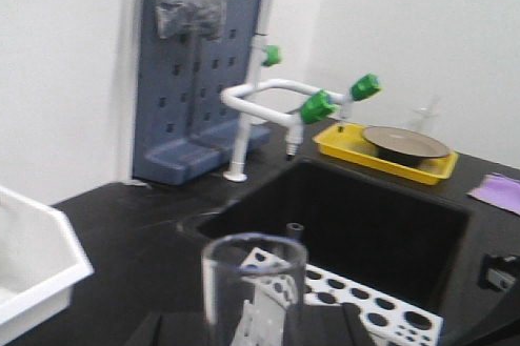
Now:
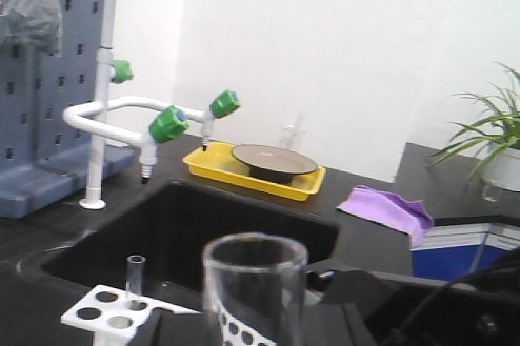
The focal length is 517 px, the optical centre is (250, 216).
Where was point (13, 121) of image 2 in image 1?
[175, 100]
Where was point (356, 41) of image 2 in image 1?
[502, 23]
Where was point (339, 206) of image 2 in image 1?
[470, 192]
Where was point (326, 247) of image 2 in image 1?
[454, 233]
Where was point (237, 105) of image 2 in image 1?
[377, 89]
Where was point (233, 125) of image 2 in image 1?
[365, 107]
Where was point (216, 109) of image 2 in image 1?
[356, 92]
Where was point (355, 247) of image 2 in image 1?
[486, 235]
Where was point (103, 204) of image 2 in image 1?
[244, 177]
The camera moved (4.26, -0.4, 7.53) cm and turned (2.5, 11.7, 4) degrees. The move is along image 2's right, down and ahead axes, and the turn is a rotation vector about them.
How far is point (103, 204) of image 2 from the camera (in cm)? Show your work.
Match in image 1: (244, 177)
Lens distortion: small
Without the rotation = (244, 177) rotated by (-2.5, -11.7, -4) degrees = (135, 203)
Parallax in x = 135 - 103 = 32 px
Pixels from centre = 135 - 250 = -115 px
Depth = (focal length · move right - pixels from centre · move ahead) / parallax = (517 · 4.26 - (-115) · 7.53) / 32 = (2202.42 - (-865.95)) / 32 = 3068.37 / 32 = 95.9 cm
